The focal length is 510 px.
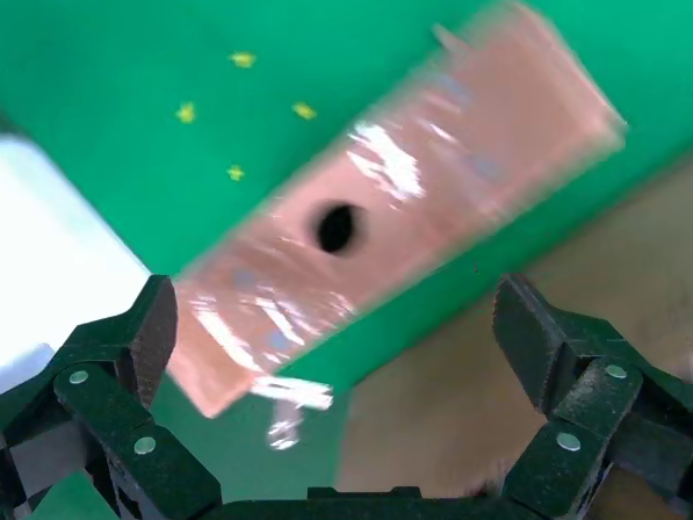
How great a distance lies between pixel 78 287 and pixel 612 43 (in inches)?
18.86

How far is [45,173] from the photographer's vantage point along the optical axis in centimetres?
43.4

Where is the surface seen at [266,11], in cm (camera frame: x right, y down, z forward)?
(-6.0, -18.6, 37.2)

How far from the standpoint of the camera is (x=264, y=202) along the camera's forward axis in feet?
1.37

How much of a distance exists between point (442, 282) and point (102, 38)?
33.9 centimetres

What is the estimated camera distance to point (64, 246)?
0.45 metres

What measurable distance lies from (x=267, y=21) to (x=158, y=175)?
15.5 cm

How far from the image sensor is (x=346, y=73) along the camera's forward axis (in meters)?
0.38

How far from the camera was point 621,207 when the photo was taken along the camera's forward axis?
1.251 ft

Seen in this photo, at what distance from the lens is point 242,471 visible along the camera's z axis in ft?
1.69

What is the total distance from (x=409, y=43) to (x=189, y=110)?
0.18 meters

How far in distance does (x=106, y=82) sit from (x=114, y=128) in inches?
1.44

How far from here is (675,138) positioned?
373 millimetres

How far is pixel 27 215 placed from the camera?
0.45 meters

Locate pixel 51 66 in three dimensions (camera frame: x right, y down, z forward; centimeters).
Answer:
(-24.7, -16.2, 40.1)

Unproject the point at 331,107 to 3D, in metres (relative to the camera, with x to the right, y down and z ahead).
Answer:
(-0.013, -0.117, 0.389)

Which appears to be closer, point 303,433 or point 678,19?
point 678,19

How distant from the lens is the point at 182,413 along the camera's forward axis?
0.50 m

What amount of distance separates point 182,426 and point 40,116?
1.065 ft
